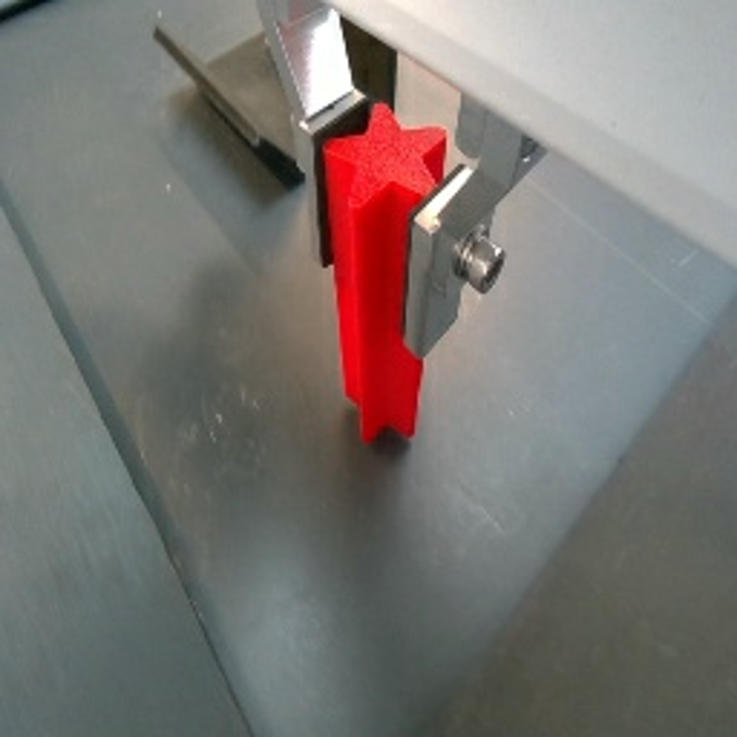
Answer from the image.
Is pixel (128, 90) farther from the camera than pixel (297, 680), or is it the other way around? pixel (128, 90)
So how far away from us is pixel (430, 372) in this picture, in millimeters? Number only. 218
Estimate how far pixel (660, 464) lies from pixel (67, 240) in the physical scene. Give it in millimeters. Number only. 314
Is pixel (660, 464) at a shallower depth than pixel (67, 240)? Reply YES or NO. YES
